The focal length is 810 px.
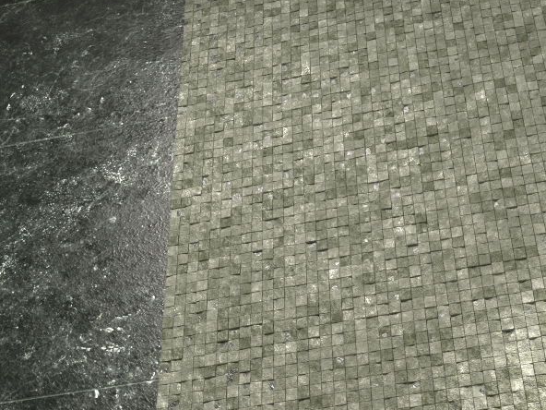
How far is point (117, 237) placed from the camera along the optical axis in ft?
5.35

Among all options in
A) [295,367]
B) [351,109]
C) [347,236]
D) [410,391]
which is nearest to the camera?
[410,391]

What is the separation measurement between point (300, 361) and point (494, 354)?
0.33 m

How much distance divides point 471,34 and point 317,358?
2.37 ft

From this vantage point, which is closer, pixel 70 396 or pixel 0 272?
pixel 70 396

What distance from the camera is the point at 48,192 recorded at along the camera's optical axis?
1744 millimetres

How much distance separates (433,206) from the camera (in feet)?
4.69

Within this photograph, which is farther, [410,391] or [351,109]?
[351,109]

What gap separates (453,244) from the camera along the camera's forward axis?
4.53 ft

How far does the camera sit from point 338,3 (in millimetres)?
1745

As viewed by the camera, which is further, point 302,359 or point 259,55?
point 259,55

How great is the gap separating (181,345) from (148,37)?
754 millimetres

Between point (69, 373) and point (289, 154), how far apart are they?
0.55 m

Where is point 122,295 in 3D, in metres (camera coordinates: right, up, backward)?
(-0.27, -0.16, -1.56)

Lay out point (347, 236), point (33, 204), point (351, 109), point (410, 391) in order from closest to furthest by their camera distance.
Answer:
point (410, 391) < point (347, 236) < point (351, 109) < point (33, 204)

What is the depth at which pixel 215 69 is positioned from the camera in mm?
1765

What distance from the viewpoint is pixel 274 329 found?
55.9 inches

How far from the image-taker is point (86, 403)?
148 centimetres

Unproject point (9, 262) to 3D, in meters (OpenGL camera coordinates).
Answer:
(-0.50, -0.11, -1.69)

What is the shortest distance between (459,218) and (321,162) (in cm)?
30

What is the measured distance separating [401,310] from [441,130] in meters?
0.37

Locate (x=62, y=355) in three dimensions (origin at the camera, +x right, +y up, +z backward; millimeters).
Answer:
(-366, -266, -1541)

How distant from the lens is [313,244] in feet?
4.85
